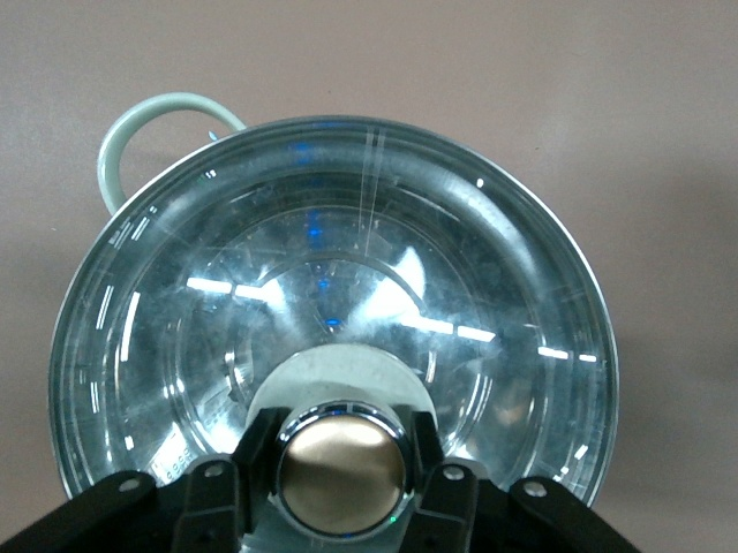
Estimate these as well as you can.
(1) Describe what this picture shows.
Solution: A black gripper is at the round metallic-topped knob of a clear lid on a pot with a pale looped handle, seen from above.
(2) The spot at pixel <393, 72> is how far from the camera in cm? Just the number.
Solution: 31.9
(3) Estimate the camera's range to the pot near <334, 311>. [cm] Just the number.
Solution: 23.4
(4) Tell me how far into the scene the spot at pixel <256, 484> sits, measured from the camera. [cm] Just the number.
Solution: 12.9
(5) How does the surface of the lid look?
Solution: Clear and shiny, with bright reflections
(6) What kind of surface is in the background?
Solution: The background is a plain, smooth, brownish surface.
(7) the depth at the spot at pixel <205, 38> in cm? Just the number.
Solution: 30.6
